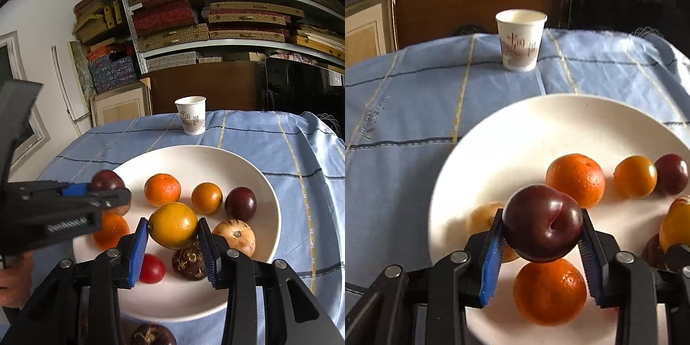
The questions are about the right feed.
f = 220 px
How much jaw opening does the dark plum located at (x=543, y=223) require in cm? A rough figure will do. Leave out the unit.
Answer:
4
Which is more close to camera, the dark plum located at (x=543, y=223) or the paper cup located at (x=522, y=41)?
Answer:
dark plum
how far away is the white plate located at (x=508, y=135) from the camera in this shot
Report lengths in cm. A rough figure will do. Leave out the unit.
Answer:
21
